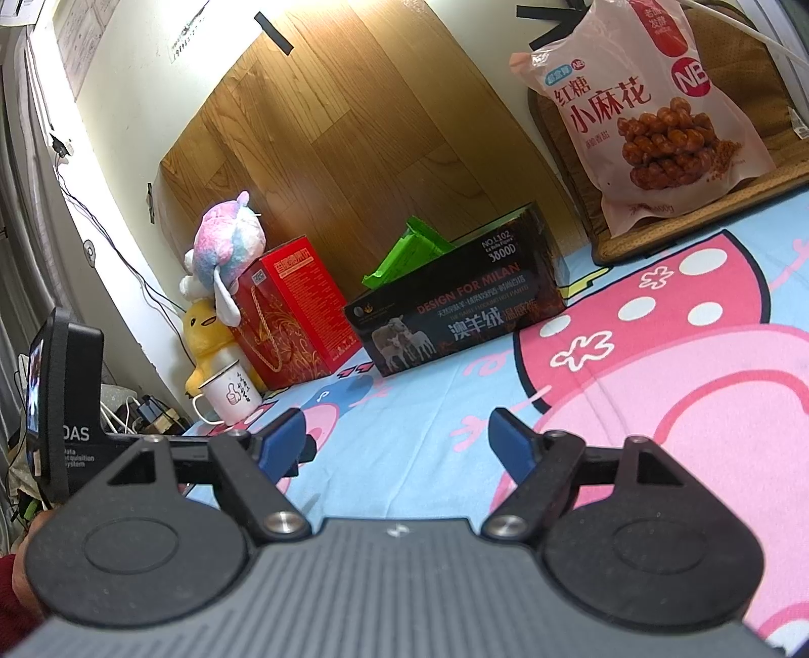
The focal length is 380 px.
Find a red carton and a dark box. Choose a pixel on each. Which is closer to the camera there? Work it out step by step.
Red carton: pixel (296, 334), depth ~ 52.0 cm
Dark box: pixel (493, 286), depth ~ 28.7 cm
Comparison: 28.7 < 52.0
Answer: dark box
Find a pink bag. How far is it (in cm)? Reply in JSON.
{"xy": [658, 138], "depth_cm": 24.6}
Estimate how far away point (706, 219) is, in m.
0.229
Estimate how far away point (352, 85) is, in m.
0.435
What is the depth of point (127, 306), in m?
0.737
